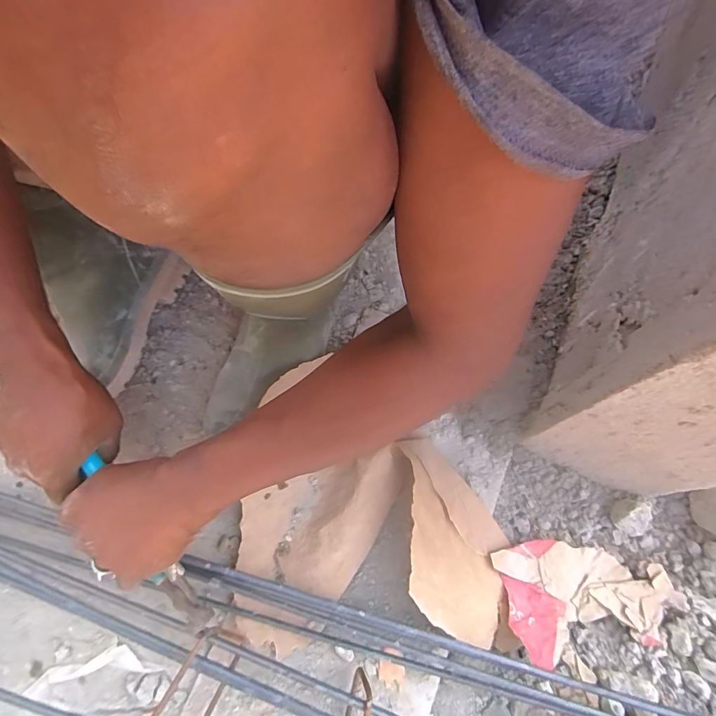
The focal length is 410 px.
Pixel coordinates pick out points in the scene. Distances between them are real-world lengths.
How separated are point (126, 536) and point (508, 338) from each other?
298 mm

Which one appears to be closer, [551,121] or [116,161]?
[116,161]

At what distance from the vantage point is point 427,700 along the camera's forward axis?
37.4 centimetres

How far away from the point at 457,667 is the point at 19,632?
416 mm

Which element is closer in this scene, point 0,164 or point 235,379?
point 0,164

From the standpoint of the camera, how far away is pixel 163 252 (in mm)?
477

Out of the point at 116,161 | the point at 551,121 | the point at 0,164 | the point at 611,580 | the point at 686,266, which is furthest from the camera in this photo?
the point at 611,580

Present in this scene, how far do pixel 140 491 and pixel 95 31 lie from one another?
30.8 centimetres

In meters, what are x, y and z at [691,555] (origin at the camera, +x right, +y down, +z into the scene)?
(0.344, 0.204, 0.424)

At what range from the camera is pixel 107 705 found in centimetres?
37.9

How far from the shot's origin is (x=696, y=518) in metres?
0.432

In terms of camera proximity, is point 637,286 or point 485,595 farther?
point 485,595

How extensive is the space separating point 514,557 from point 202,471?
1.018ft

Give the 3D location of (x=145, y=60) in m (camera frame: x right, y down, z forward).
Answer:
(-0.035, -0.050, 0.068)

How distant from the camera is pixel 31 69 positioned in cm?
7.1

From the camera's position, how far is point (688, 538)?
1.416 feet

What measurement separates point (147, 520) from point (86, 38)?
31.2 centimetres

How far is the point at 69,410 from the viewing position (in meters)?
0.318

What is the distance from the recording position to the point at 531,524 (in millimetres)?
446

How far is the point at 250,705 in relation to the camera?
375mm

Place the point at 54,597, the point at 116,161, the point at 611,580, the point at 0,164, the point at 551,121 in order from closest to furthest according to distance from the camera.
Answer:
the point at 116,161 < the point at 551,121 < the point at 0,164 < the point at 54,597 < the point at 611,580

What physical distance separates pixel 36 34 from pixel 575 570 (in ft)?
1.671

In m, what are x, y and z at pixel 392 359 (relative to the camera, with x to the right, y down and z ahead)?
(0.021, 0.001, 0.249)
